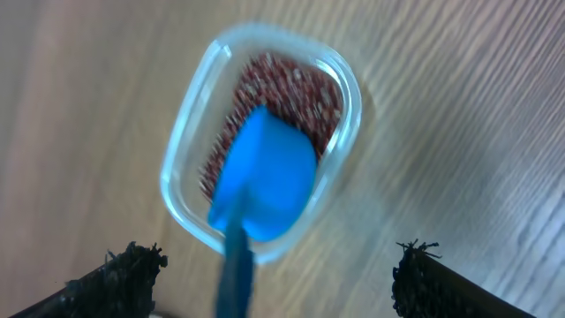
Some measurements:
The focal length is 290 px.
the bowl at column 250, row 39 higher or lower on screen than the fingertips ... higher
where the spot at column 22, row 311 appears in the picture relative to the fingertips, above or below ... below
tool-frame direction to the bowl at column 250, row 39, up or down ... up
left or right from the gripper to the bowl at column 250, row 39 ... left
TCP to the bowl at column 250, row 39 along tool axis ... 13.5 cm
